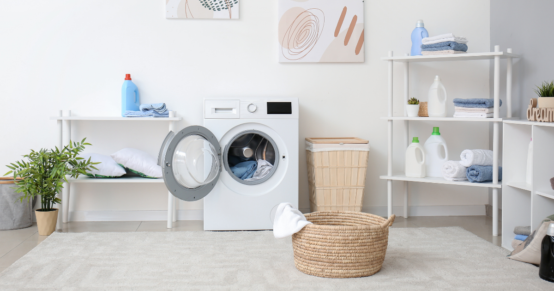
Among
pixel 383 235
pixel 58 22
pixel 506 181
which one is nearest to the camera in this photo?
pixel 383 235

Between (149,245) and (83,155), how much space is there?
0.85m

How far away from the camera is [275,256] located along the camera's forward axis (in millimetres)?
2072

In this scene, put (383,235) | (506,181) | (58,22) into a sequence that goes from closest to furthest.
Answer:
1. (383,235)
2. (506,181)
3. (58,22)

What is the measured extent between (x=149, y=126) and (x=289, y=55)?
3.57 feet

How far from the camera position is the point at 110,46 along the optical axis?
2873 mm

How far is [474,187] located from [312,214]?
1722 mm

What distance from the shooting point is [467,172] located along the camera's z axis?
260 cm

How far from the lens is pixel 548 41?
2.43m

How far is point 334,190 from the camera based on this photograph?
8.71 feet

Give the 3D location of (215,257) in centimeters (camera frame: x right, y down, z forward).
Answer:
(-30, 55, 207)

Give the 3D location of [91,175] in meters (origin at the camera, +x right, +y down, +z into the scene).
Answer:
(-1.16, 0.19, 2.65)

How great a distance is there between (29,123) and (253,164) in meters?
1.56

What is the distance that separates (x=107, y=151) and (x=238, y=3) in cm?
137

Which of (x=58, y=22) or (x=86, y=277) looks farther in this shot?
(x=58, y=22)

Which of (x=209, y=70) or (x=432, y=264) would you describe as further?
(x=209, y=70)

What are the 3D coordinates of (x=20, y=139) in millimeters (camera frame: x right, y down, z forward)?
(-1740, -42, 2854)

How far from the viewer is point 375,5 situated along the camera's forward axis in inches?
118

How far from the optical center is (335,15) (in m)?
2.96

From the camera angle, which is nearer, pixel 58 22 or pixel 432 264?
pixel 432 264

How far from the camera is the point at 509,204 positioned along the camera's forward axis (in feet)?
7.39

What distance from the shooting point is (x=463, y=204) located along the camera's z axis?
313 centimetres

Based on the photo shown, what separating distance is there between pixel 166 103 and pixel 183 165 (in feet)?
2.31
